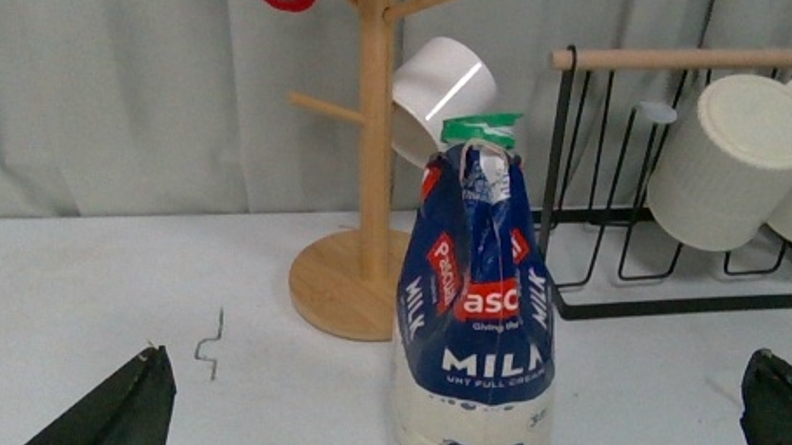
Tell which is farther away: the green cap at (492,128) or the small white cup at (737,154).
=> The small white cup is farther.
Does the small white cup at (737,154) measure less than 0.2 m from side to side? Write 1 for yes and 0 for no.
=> 1
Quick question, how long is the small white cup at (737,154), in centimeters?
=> 11.9 cm, roughly.
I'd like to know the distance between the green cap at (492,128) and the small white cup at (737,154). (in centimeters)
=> Best guess: 20.6 cm.
